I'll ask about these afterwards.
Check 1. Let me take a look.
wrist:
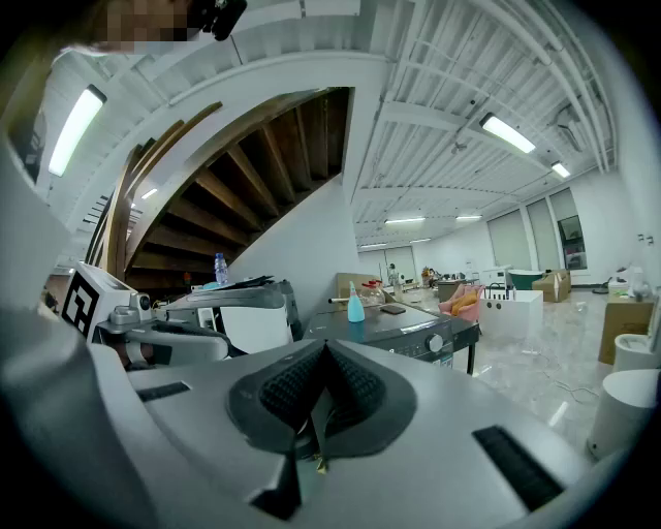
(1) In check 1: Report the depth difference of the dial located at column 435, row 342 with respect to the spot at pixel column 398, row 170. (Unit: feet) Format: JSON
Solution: {"value_ft": -6.0}
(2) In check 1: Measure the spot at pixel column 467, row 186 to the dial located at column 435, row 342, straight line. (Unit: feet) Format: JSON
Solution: {"value_ft": 13.7}
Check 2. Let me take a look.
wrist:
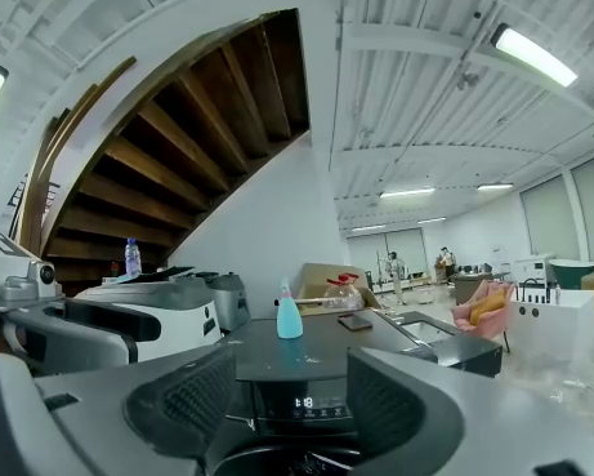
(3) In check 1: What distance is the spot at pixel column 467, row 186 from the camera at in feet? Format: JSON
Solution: {"value_ft": 9.0}
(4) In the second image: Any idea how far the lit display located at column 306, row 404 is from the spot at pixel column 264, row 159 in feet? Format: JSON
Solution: {"value_ft": 6.7}
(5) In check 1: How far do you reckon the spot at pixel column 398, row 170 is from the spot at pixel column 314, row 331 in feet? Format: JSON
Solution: {"value_ft": 9.1}
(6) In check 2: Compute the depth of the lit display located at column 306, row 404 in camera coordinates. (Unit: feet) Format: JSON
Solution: {"value_ft": 1.0}
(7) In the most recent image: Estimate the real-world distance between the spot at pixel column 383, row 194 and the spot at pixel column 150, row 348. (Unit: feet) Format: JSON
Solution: {"value_ft": 13.5}
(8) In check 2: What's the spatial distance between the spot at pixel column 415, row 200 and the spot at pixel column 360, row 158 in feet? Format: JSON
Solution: {"value_ft": 9.3}
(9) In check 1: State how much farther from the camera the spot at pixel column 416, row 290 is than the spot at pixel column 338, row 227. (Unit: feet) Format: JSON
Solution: {"value_ft": 12.8}
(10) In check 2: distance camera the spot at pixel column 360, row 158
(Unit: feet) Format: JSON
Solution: {"value_ft": 8.9}
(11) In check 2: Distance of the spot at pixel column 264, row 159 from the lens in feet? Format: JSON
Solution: {"value_ft": 6.5}
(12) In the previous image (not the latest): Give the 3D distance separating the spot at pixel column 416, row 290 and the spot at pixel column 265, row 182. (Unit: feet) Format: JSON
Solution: {"value_ft": 21.7}
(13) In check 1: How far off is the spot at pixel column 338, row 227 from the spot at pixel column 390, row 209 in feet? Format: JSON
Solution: {"value_ft": 8.3}
